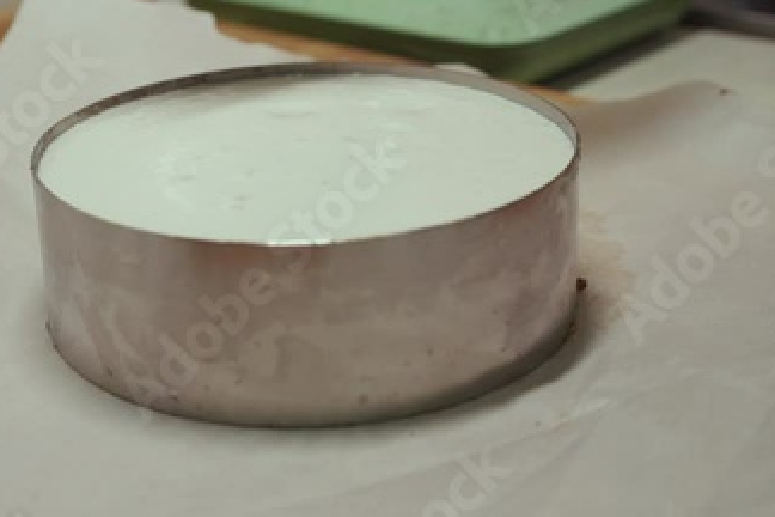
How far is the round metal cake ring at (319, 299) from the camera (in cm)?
45.8
